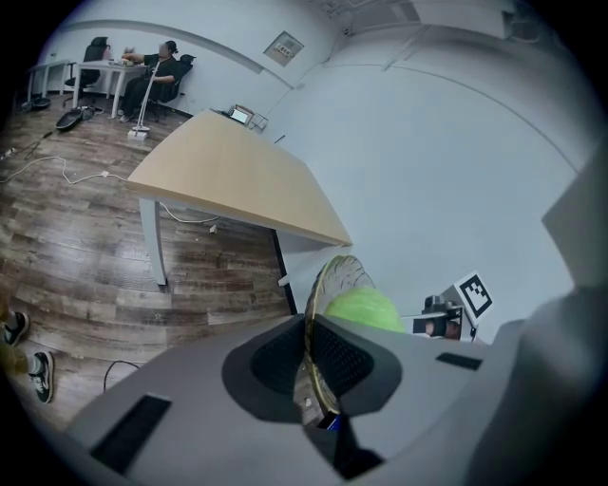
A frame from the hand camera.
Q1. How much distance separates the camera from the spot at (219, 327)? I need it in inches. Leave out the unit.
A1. 29.3

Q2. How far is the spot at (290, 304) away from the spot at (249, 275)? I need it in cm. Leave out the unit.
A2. 42.6

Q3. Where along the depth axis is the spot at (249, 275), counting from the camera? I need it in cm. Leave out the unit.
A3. 109.2

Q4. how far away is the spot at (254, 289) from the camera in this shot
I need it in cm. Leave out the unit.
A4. 105.2

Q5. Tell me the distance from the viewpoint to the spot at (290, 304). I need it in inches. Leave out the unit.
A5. 46.5

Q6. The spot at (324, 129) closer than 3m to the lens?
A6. yes

